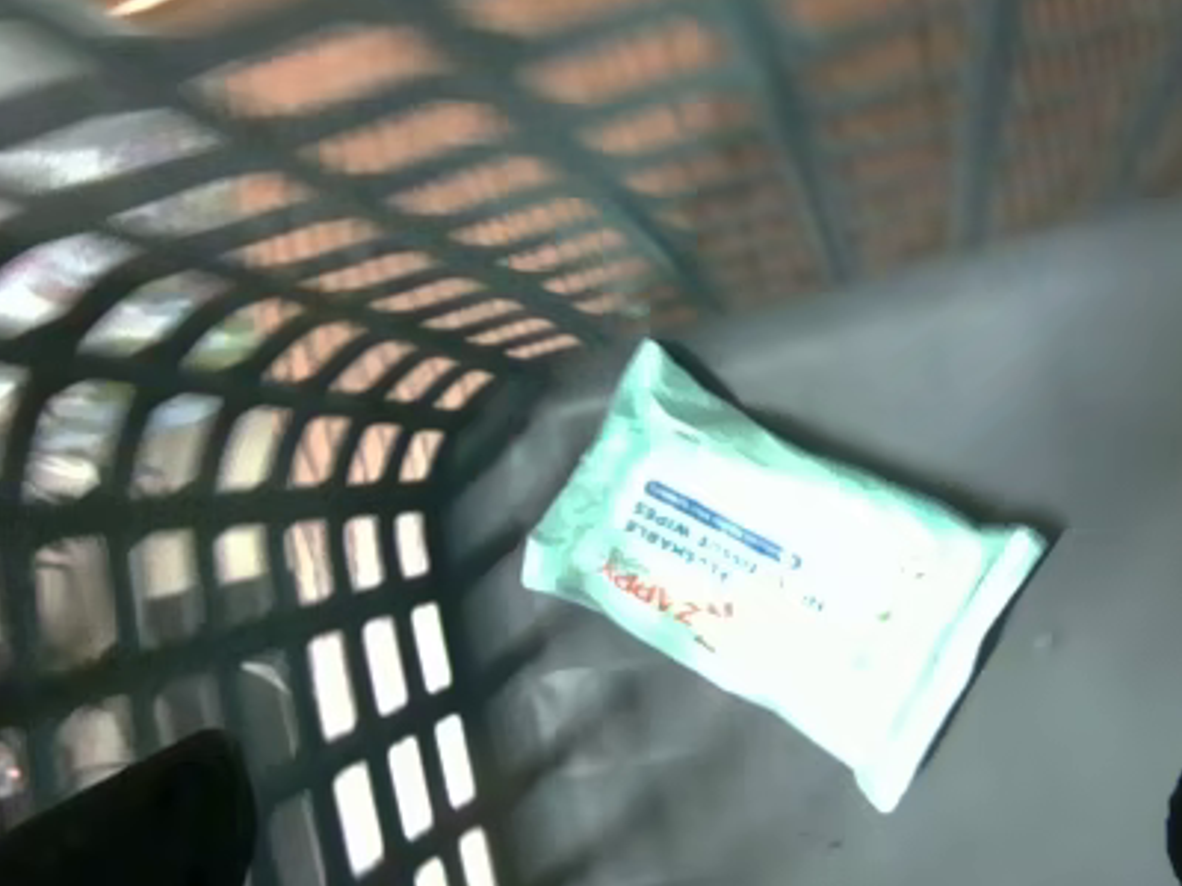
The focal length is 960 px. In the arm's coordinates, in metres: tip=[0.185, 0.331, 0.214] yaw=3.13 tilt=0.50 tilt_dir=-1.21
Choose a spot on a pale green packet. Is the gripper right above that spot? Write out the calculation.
Pale green packet: at (805, 580)
Going straight down, the gripper lands at: (822, 575)
Offset right in the picture ≈ -0.005 m
Offset up in the picture ≈ -0.002 m
Picture right, in the arm's axes = (cos(yaw), sin(yaw)) = (cos(3.13), sin(3.13)) = (-1.000, 0.012)
Picture up, in the arm's axes = (-sin(yaw), cos(yaw)) = (-0.012, -1.000)
Move = offset right × picture right + offset up × picture up = -0.005 × (-1.000, 0.012) + (-0.002) × (-0.012, -1.000) = (0.005, 0.002) m
New position = tip + move = (0.185, 0.331) + (0.005, 0.002) = (0.190, 0.333) m
Distance to move = √(0.005² + 0.002²) = 0.005 m
Lined up (within 0.02 m)? 0.005 < 0.02, so yes
